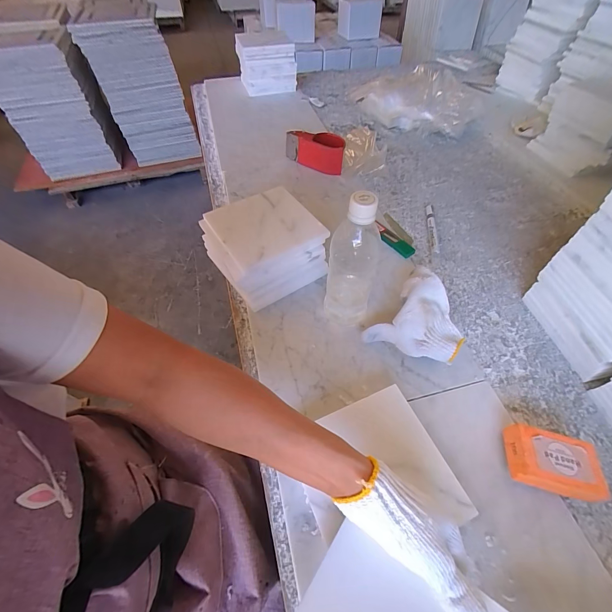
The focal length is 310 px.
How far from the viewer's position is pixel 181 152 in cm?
197.9

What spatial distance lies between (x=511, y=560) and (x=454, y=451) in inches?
4.29

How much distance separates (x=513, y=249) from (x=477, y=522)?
48.4 centimetres

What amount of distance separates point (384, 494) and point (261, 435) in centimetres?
10.7

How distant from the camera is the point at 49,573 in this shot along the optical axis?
196 mm

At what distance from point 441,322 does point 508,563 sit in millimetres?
268

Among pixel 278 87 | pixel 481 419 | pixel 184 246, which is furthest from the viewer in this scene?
pixel 184 246

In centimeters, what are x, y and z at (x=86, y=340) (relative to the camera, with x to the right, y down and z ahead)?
(-15.0, 2.3, 21.5)

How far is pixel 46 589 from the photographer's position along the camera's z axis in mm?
195

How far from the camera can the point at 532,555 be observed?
0.315 meters

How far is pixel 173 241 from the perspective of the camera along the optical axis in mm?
1830

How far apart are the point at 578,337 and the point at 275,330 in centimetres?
43.8

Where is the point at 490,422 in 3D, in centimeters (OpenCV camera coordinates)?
(23.6, 14.9, 39.3)

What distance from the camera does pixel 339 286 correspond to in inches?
18.14

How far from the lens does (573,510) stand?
0.346 metres

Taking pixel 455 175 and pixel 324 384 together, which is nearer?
pixel 324 384

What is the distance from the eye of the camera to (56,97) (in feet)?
5.057

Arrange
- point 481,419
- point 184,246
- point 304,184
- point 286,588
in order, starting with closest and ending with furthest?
point 286,588
point 481,419
point 304,184
point 184,246

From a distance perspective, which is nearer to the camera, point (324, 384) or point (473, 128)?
point (324, 384)

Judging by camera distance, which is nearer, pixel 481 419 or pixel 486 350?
pixel 481 419

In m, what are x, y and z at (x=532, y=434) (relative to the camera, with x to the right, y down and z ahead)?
(0.261, 0.149, 0.353)

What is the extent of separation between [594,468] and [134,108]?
2.227 meters

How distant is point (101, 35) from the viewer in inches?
53.99
